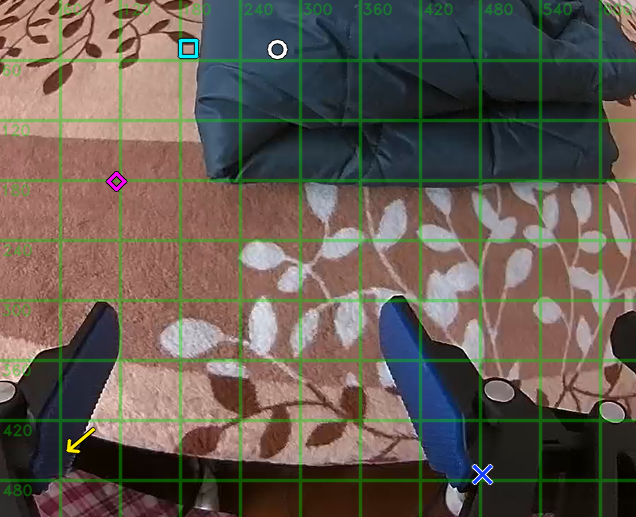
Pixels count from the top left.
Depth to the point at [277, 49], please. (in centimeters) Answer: 17.2 centimeters
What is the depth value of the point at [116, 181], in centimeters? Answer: 23.0 centimeters
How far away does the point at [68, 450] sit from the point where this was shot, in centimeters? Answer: 7.2 centimeters
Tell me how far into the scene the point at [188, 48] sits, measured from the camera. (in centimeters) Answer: 28.5 centimeters
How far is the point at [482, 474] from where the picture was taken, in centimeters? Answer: 6.4 centimeters
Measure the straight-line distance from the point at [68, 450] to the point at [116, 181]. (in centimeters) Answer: 19.2 centimeters
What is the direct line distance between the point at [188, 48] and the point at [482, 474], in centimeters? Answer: 32.0 centimeters
